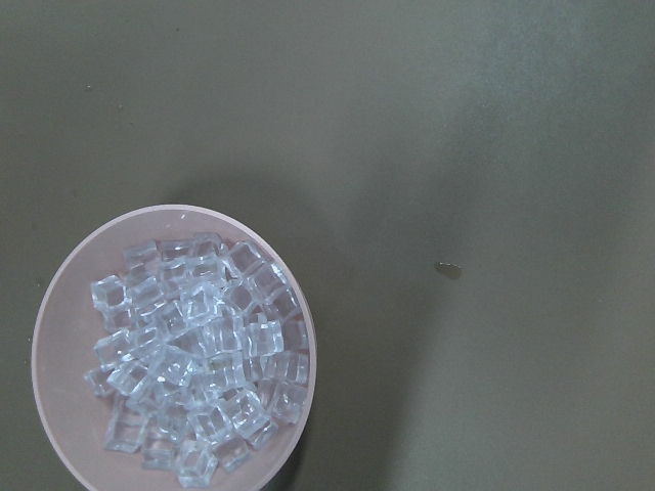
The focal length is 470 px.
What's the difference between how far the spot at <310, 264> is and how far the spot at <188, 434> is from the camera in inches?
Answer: approximately 2.1 inches
